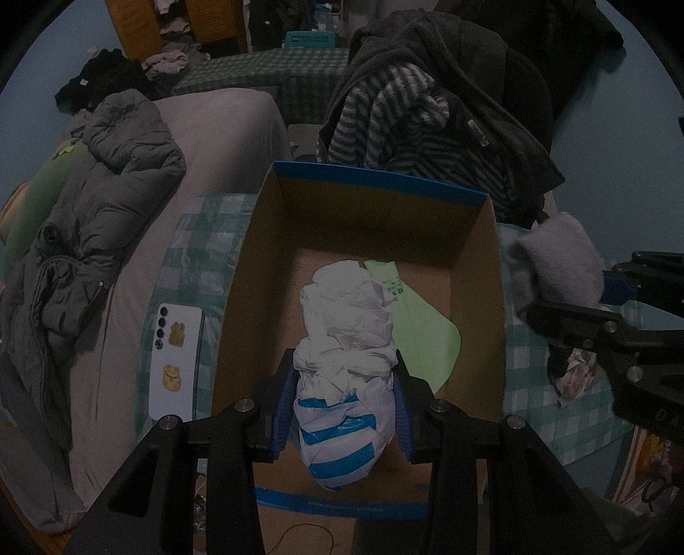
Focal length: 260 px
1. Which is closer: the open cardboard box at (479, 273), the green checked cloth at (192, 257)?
open cardboard box
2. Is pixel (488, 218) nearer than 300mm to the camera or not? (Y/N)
Y
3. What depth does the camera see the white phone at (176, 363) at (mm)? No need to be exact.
273
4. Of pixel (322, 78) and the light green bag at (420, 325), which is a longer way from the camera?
pixel (322, 78)
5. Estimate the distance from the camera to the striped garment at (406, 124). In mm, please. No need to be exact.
383
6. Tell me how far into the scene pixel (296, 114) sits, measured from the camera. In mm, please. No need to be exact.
1290
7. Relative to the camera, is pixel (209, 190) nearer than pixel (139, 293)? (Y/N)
N
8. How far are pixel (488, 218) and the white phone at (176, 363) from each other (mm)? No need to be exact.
394
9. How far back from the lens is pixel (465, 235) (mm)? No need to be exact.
278
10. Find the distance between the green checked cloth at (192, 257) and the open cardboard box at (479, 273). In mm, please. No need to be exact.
354
